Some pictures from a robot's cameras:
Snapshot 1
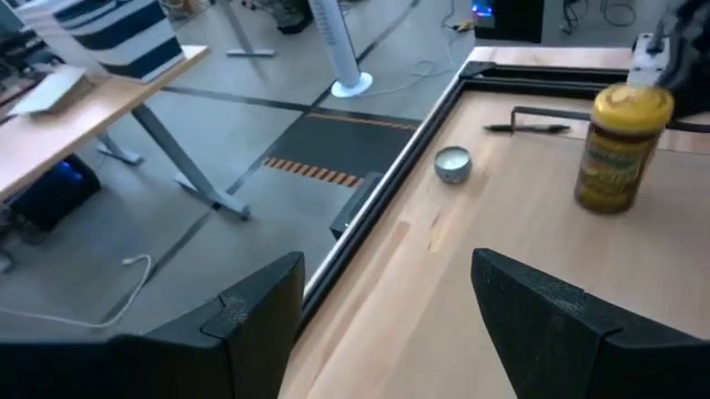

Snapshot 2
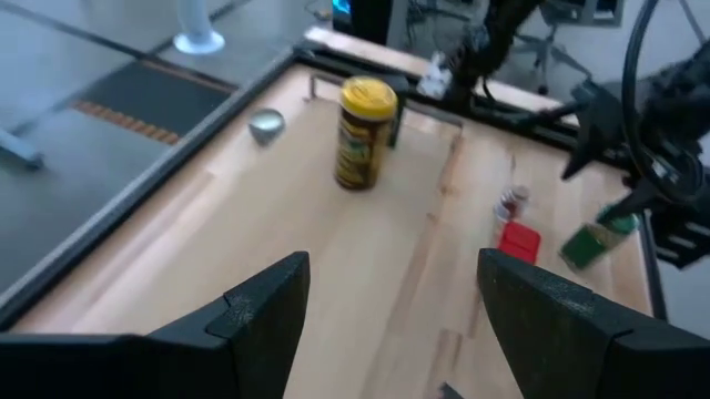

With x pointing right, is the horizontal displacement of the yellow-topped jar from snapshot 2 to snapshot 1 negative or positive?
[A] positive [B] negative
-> [A]
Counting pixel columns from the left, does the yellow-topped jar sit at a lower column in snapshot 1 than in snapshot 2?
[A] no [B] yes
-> [A]
